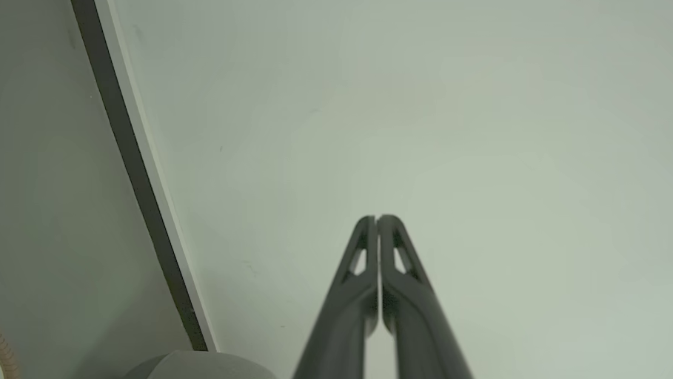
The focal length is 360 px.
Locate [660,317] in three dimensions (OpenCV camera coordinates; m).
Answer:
(0.760, 0.302, 0.756)

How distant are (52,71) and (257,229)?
427mm

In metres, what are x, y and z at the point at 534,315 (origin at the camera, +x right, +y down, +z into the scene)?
(0.469, 0.299, 0.805)

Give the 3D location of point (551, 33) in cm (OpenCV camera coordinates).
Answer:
(33.7, -24.5, 53.6)

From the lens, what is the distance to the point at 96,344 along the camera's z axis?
0.672 metres

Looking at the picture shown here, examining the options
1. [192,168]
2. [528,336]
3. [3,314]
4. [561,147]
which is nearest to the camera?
[3,314]

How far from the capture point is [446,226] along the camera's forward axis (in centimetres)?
72.4

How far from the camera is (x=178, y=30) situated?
606 millimetres

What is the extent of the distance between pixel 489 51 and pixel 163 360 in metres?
0.797

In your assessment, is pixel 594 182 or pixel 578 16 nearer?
pixel 578 16

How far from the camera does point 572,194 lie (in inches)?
25.71

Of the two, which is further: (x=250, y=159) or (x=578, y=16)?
(x=250, y=159)

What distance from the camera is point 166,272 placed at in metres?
0.861

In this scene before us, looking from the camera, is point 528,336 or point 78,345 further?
point 528,336

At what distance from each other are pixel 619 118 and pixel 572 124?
0.078 meters

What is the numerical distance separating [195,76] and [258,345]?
2.230 ft

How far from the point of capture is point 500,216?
2.286 feet

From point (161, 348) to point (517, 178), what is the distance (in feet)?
2.843

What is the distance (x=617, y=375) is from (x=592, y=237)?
19.32 inches

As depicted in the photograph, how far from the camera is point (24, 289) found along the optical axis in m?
0.537

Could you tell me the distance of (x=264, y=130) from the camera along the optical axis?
0.671m

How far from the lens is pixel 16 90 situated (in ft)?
1.720

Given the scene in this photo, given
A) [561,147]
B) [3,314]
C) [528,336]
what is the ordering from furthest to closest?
[528,336] → [561,147] → [3,314]
